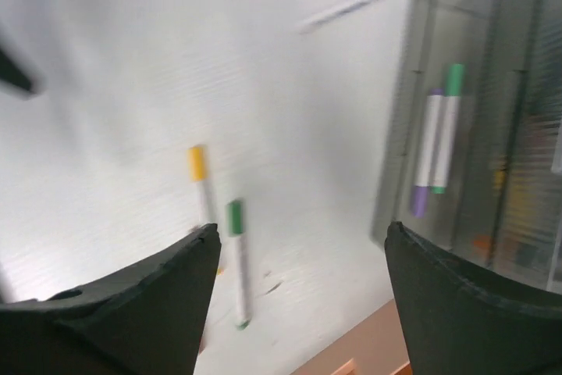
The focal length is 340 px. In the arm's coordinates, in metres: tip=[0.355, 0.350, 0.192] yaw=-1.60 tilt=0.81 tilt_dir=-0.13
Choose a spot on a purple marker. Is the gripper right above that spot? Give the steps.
Purple marker: at (435, 99)
Where the gripper would land: (285, 195)
Offset right in the picture ≈ 0.139 m
Offset up in the picture ≈ 0.090 m
Picture right, in the arm's axes = (cos(yaw), sin(yaw)) = (cos(-1.60), sin(-1.60)) = (-0.029, -1.000)
Picture up, in the arm's axes = (-sin(yaw), cos(yaw)) = (1.000, -0.029)
Move = offset right × picture right + offset up × picture up = 0.139 × (-0.029, -1.000) + 0.090 × (1.000, -0.029) = (0.086, -0.142) m
New position = tip + move = (0.355, 0.350) + (0.086, -0.142) = (0.441, 0.208) m
Distance to move = √(0.086² + (-0.142)²) = 0.166 m
Lined up (within 0.02 m)? 0.166 ≥ 0.02, so no
